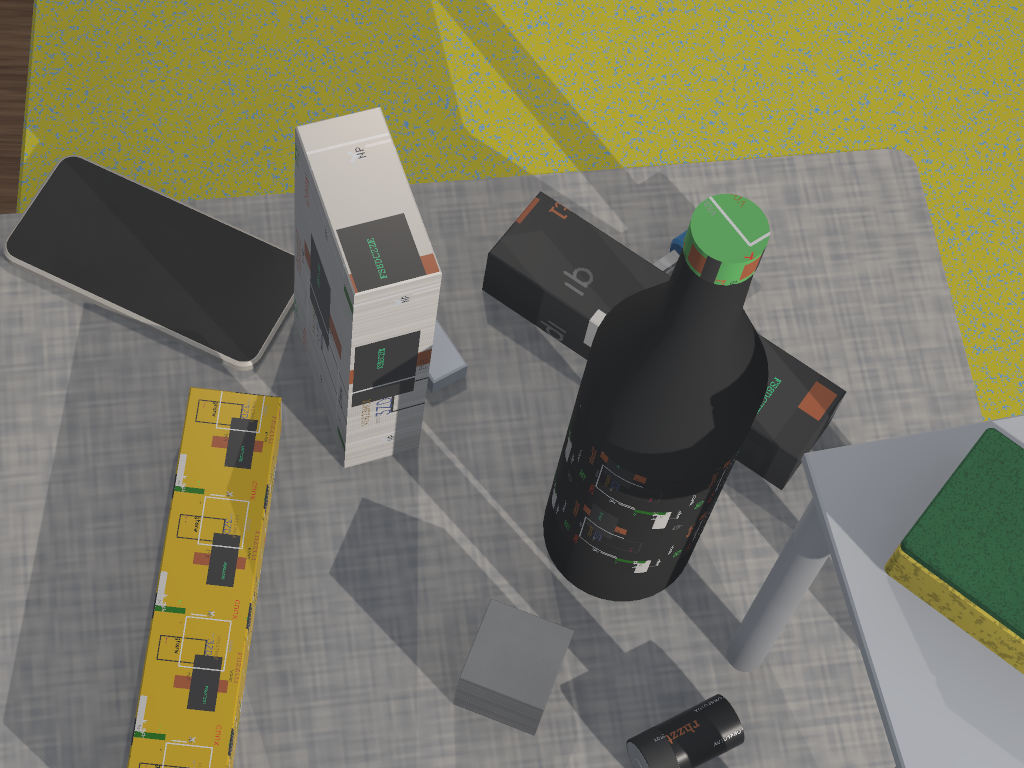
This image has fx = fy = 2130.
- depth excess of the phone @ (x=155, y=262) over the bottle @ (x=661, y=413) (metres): 0.225
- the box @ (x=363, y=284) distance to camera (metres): 0.902
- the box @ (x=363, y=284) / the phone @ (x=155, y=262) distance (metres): 0.229
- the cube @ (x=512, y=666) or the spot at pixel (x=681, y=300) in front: spot at pixel (x=681, y=300)
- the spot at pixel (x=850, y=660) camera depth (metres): 1.045
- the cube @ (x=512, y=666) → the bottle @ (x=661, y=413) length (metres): 0.175
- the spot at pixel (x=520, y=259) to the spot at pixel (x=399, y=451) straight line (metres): 0.115
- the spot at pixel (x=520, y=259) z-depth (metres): 1.080
